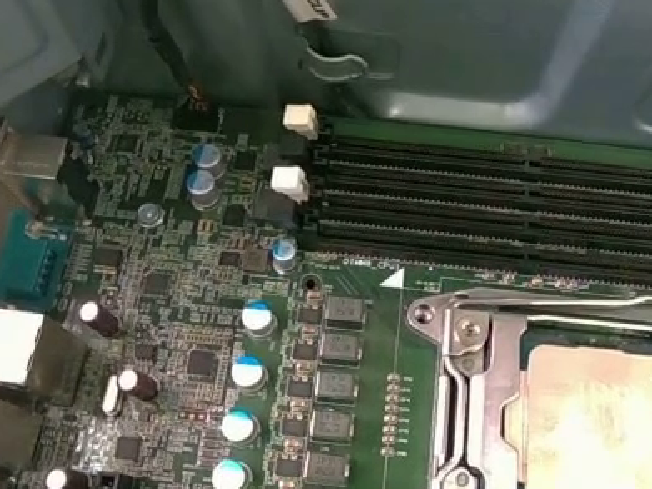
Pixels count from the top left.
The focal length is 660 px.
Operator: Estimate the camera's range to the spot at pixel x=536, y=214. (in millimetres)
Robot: Looks like 192 millimetres.
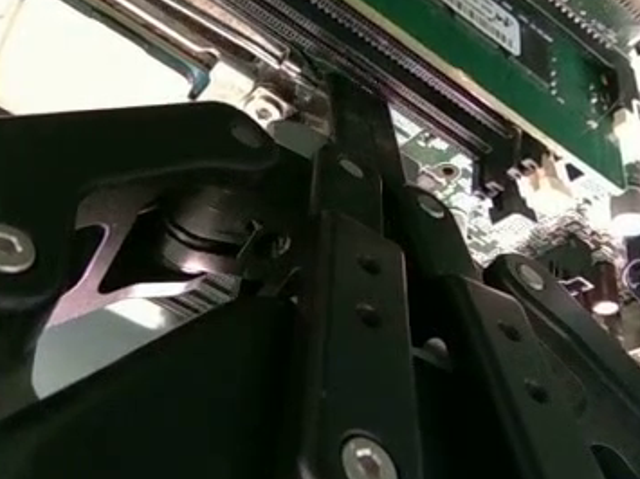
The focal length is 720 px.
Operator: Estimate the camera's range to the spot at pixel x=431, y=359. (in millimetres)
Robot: Looks like 94 millimetres.
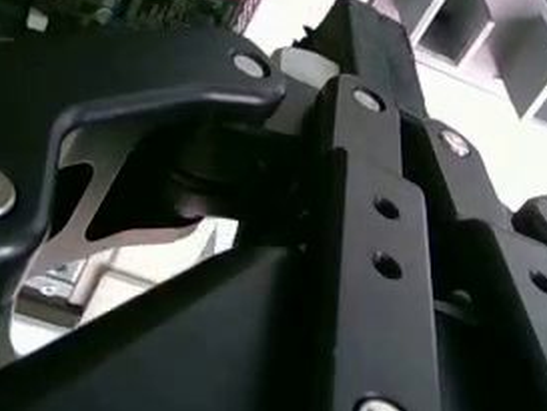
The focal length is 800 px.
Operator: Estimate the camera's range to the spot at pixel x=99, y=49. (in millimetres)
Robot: Looks like 101 millimetres.
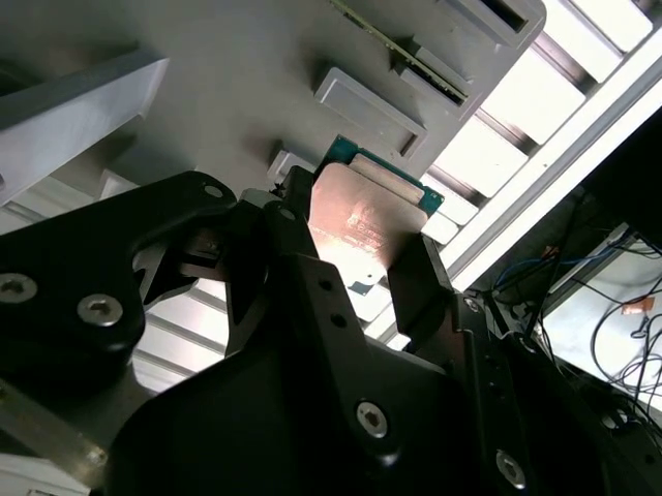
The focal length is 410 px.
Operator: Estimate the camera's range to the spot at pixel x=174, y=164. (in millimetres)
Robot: Looks like 222 millimetres.
